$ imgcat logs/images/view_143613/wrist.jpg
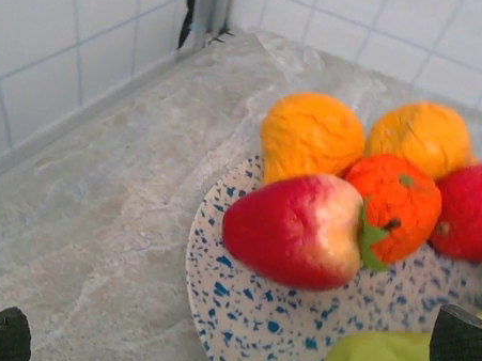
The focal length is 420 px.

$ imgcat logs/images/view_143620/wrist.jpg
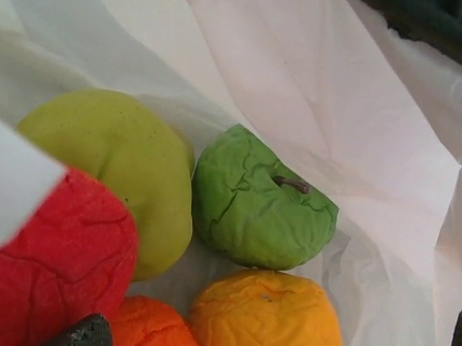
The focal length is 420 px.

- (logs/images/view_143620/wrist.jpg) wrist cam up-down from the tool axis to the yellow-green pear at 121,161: up: 1.7 cm
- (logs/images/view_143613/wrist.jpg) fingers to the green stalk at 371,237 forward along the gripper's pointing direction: 9.1 cm
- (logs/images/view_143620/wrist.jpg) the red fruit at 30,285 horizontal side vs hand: left
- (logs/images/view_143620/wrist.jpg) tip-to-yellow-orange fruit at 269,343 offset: left: 0.4 cm; down: 4.8 cm; forward: 4.1 cm
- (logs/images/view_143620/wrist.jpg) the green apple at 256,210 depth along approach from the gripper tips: 8.1 cm
